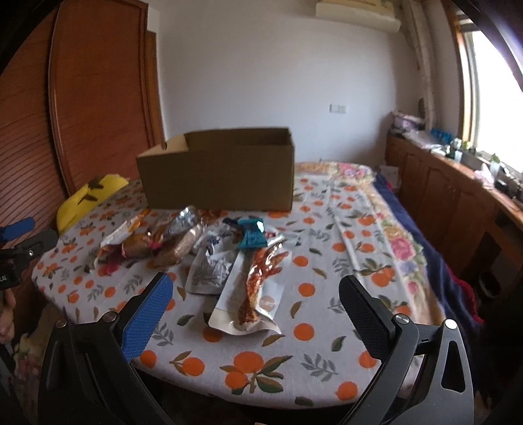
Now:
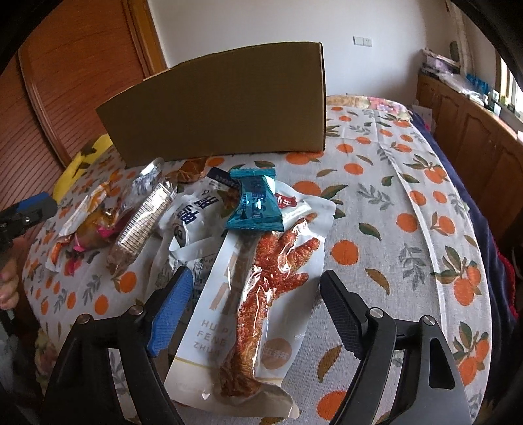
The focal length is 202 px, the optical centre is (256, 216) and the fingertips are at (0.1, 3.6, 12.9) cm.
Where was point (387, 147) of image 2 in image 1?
[334, 206]
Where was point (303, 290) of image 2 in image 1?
[279, 275]
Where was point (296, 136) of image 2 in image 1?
[274, 200]
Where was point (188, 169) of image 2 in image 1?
[207, 216]
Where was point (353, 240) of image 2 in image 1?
[305, 255]
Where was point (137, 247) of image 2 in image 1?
[184, 255]
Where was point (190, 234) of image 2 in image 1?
[215, 250]
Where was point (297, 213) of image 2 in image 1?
[276, 240]
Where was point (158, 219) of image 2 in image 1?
[195, 242]
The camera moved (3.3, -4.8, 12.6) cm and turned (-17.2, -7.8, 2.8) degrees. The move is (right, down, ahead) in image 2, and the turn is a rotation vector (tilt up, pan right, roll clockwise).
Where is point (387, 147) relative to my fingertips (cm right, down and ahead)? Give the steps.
In image 1: (334, 206)
Lens distortion: too large to triangulate
Depth ≈ 20.4 cm
Right of the camera ≈ 16.5 cm
Down from the camera ≈ -8.7 cm
From the fingertips = (right, down, depth) - fingertips = (16.5, -8.7, 20.4) - (0.1, 3.6, 12.9) = (16.4, -12.3, 7.5) cm
Between the fingers? no
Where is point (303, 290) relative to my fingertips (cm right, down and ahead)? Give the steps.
In image 1: (279, 275)
Lens distortion: small
Corrected for the turn = (279, 275) rotated by (17.2, 7.8, -2.8) degrees = (308, 212)
Shift in y = 212 - 290 = -78 px
Pixels from centre = 212 - 216 = -4 px
Depth = (focal length · move down - pixels from centre · move ahead) / shift = (202 · (-4.8) - (-4) · 12.6) / (-78) = (-969.6 - (-50.4)) / (-78) = -919.2 / (-78) = 11.8 cm
Right of the camera ≈ 3.0 cm
Down from the camera ≈ 4.6 cm
From the fingertips = (right, down, depth) - fingertips = (3.0, 4.6, 11.8) - (0.1, 3.6, 12.9) = (2.9, 1.0, -1.1) cm
Between the fingers? maybe
